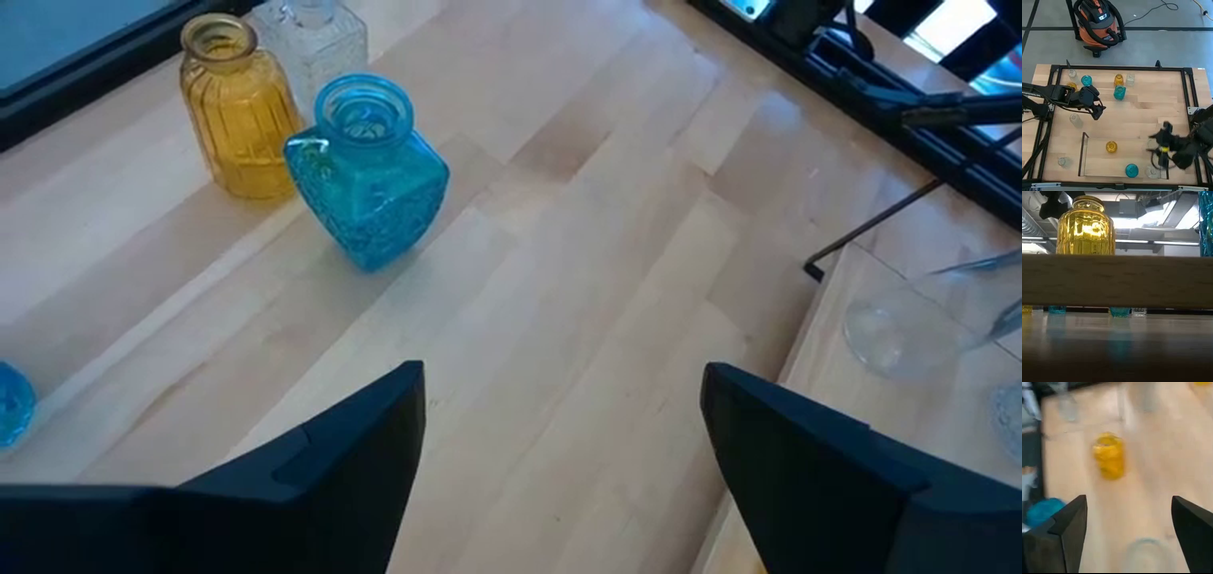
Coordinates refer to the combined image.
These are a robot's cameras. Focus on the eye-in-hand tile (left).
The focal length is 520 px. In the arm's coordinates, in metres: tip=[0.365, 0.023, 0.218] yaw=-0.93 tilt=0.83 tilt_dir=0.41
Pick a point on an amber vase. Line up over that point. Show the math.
Amber vase: at (240, 111)
Spot straight below the gripper: (439, 486)
Offset right in the image ≈ -0.135 m
Offset up in the image ≈ 0.188 m
Image right, in the arm's axes = (cos(yaw), sin(yaw)) = (cos(-0.93), sin(-0.93)) = (0.598, -0.802)
Image up, in the arm's axes = (-sin(yaw), cos(yaw)) = (0.802, 0.598)
Move = offset right × image right + offset up × image up = -0.135 × (0.598, -0.802) + 0.188 × (0.802, 0.598) = (0.070, 0.221) m
Goal = tip + move = (0.365, 0.023) + (0.070, 0.221) = (0.435, 0.244) m
Length of the move = √(0.070² + 0.221²) = 0.232 m
Lined up to begin with (within 0.02 m)? 0.232 ≥ 0.02, so no
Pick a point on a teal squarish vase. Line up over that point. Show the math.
Teal squarish vase: at (367, 191)
Spot straight below the gripper: (439, 486)
Offset right in the image ≈ -0.058 m
Offset up in the image ≈ 0.135 m
Image right, in the arm's axes = (cos(yaw), sin(yaw)) = (cos(-0.93), sin(-0.93)) = (0.598, -0.802)
Image up, in the arm's axes = (-sin(yaw), cos(yaw)) = (0.802, 0.598)
Move = offset right × image right + offset up × image up = -0.058 × (0.598, -0.802) + 0.135 × (0.802, 0.598) = (0.074, 0.127) m
Goal = tip + move = (0.365, 0.023) + (0.074, 0.127) = (0.439, 0.150) m
Length of the move = √(0.074² + 0.127²) = 0.147 m
Lined up to begin with (within 0.02 m)? 0.147 ≥ 0.02, so no
